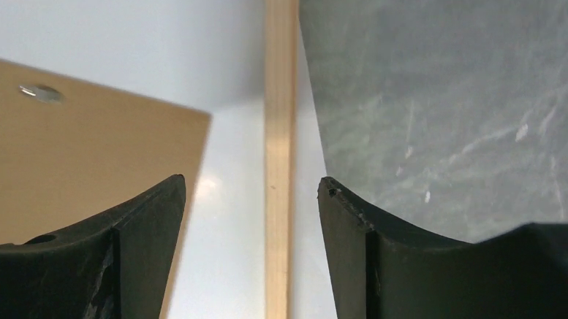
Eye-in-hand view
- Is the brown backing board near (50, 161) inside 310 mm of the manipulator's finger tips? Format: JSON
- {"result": true}
